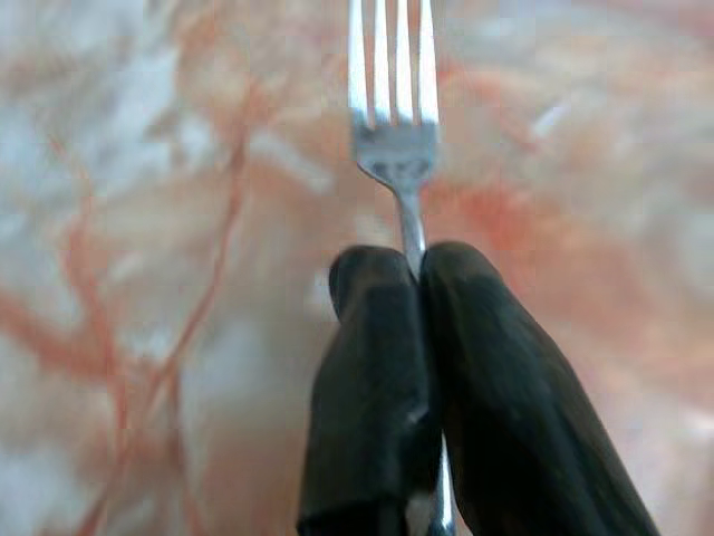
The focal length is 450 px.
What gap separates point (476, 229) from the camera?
15.8 cm

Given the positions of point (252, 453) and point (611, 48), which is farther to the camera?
point (611, 48)

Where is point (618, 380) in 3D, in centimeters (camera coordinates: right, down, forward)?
(7.7, 3.4, 13.2)

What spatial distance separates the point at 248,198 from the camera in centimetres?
16.1

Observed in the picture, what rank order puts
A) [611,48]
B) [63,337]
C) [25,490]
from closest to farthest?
[25,490]
[63,337]
[611,48]

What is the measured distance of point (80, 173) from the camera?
0.533 feet

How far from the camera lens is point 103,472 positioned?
0.364 ft

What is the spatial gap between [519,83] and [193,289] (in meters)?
0.174

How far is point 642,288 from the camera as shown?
152 millimetres

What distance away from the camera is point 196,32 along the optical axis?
214 mm

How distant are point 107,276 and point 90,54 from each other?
4.78 inches

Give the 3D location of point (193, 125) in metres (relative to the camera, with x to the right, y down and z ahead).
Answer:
(-0.066, -0.056, 0.180)

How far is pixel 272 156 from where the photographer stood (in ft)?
0.567

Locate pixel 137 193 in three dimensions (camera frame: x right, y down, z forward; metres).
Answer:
(-0.078, -0.025, 0.159)

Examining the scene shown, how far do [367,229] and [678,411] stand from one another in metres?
0.106

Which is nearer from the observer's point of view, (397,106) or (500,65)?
(397,106)

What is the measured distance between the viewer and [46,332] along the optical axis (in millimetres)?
129

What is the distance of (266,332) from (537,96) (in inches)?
6.49

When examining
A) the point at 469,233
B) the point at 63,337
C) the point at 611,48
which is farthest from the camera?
the point at 611,48

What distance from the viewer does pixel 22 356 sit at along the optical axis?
0.410 ft

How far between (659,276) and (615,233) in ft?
0.068

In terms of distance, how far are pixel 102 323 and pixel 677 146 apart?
23.5 cm

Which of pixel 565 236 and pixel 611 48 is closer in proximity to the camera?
pixel 565 236
